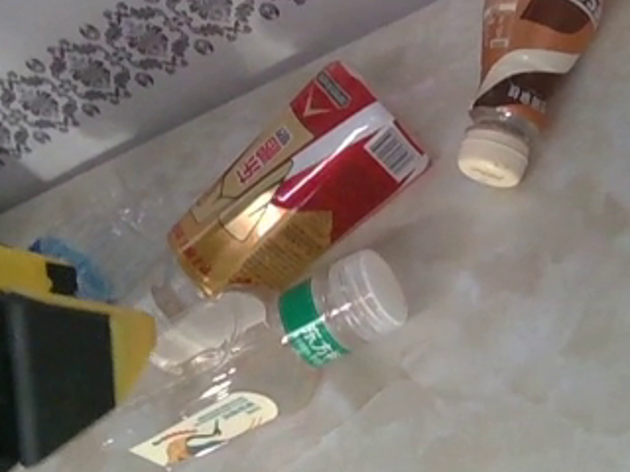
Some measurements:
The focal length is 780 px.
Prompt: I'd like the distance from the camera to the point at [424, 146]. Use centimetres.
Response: 43.3

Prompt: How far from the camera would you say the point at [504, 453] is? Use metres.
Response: 0.321

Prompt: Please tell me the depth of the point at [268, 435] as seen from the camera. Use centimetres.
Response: 39.9

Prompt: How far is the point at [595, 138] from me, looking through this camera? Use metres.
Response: 0.368

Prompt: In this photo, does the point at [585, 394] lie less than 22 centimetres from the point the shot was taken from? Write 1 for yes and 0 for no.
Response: 0

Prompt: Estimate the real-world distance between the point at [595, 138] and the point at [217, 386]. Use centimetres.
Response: 21.8

